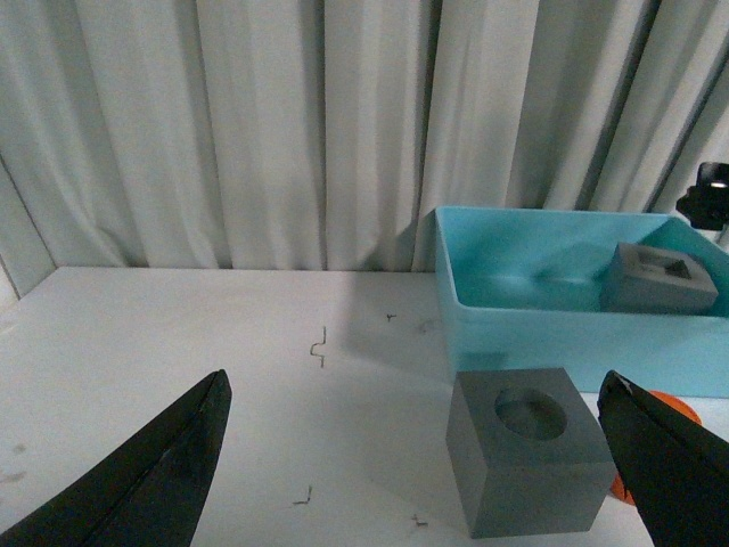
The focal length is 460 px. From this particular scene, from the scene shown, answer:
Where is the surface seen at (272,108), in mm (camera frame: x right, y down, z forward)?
(-104, -194, 514)

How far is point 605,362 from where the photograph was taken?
42.8 cm

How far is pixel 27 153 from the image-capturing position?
1.775 ft

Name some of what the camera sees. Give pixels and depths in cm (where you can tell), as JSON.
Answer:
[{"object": "cylinder", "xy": [674, 406]}, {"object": "round-hole cube", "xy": [524, 465], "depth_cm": 28.9}]

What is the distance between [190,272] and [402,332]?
1.046ft

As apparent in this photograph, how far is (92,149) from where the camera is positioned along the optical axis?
0.56 m

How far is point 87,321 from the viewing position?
1.790 ft

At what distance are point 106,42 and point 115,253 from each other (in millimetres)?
282

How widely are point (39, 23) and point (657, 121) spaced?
2.278 ft

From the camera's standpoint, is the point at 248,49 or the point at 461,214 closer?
the point at 248,49

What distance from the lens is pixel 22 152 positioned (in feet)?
1.78

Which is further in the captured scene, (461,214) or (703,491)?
(461,214)

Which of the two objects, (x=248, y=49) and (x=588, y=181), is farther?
(x=588, y=181)

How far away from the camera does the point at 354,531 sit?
0.34 metres

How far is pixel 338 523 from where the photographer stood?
0.34m

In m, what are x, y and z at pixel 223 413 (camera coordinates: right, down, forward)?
(-0.030, 0.029, 0.097)

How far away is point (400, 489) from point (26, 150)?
1.864 feet

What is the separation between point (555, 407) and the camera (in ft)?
1.10
